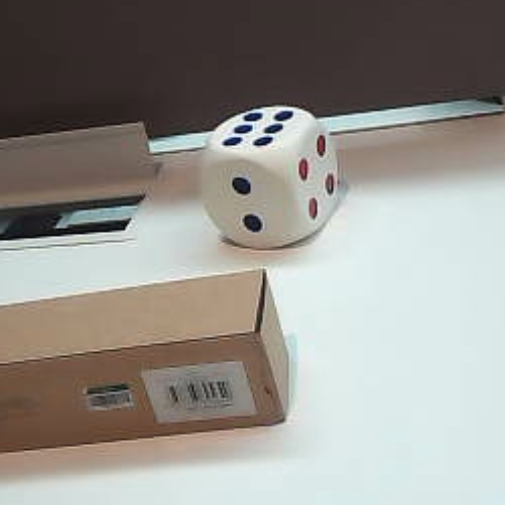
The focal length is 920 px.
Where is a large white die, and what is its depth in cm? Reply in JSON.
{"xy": [269, 168], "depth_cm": 64.7}
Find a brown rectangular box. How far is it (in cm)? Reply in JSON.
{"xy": [180, 356], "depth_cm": 51.2}
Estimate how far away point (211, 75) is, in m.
0.807
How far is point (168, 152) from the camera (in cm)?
87.8
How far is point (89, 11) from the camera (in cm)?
79.2
